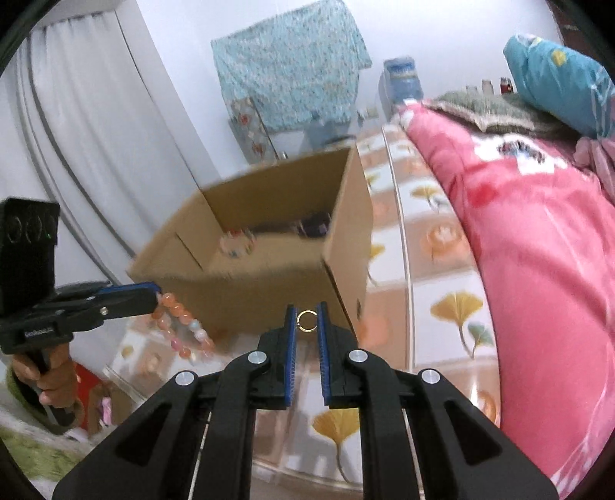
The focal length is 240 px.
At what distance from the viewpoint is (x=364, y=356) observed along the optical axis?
0.260 ft

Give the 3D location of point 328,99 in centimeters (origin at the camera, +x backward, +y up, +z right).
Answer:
(-167.9, 130.7, 19.8)

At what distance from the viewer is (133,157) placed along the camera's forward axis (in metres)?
1.196

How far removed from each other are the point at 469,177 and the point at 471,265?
155mm

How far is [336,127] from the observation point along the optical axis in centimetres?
183.0

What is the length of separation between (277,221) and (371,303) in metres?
0.237

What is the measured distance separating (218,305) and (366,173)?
1.231ft

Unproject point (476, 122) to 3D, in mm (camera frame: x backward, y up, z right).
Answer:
(-346, 283, 368)

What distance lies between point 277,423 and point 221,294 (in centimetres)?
12.8

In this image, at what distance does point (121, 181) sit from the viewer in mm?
1122

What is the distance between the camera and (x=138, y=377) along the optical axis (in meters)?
0.256

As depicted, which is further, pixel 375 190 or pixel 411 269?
pixel 375 190

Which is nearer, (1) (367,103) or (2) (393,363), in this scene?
(2) (393,363)

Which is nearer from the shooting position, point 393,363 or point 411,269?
point 393,363

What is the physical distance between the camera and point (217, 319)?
24.6 centimetres

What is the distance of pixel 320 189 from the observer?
0.342 m

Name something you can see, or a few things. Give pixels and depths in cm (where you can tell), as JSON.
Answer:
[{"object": "box", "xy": [268, 246], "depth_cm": 37.4}, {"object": "pink bead bracelet", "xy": [180, 320]}, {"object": "gold ring", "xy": [306, 321]}]

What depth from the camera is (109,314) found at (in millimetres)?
113
